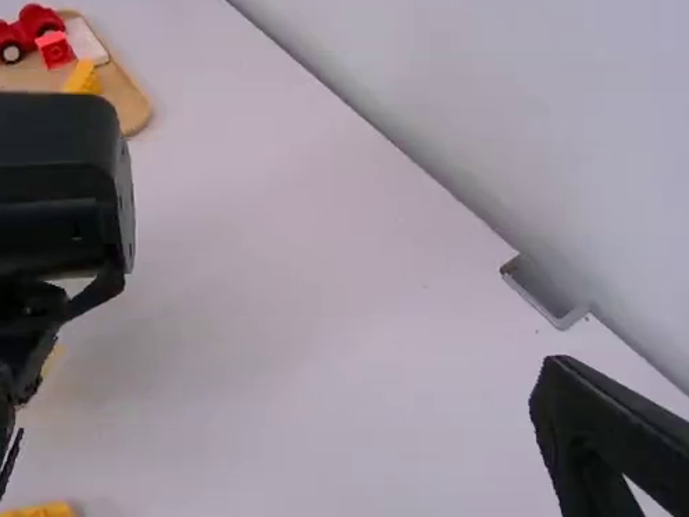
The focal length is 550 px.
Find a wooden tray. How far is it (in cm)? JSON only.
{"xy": [27, 75], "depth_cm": 62.5}
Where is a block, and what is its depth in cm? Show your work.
Location: (54, 47)
Endpoints: (48, 32), (61, 64)
Span in the image = √((61 − 48)² + (64 − 32)²) = 35 px
Actual span ≈ 3.8 cm
Distance from the camera = focal length × actual span ÷ span in the image = 550 × 3.8 ÷ 35 = 59.7 cm
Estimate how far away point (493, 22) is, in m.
0.410
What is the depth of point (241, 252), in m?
0.460
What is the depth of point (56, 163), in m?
0.173
